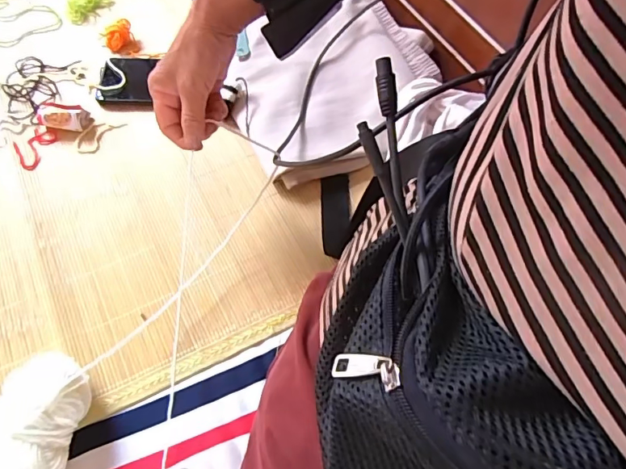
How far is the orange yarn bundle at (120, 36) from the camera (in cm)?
65.3
